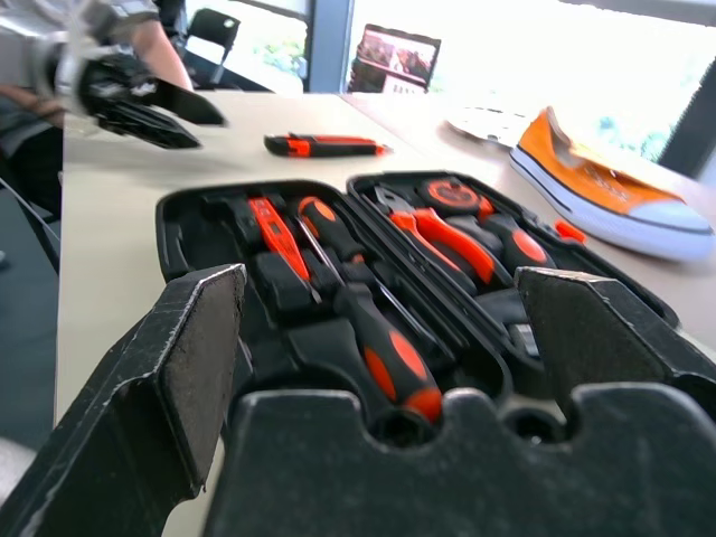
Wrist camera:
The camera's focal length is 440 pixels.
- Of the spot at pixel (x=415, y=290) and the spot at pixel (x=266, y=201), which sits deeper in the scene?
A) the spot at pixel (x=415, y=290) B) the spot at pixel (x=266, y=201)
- B
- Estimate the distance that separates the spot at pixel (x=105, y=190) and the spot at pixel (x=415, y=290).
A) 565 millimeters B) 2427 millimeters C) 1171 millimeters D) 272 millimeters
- D
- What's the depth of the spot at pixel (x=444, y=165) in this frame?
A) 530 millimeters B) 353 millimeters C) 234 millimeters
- A
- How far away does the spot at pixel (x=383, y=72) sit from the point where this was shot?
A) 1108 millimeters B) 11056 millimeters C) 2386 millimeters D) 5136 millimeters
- A
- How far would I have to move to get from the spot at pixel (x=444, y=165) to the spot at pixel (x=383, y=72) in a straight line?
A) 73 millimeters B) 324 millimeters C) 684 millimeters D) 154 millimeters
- C
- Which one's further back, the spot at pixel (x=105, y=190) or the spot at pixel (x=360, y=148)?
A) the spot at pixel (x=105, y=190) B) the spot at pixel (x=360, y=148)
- B
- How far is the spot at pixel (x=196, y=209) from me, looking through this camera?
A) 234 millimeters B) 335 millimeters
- B
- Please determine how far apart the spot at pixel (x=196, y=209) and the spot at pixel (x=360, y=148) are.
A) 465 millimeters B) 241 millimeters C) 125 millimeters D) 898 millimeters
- B
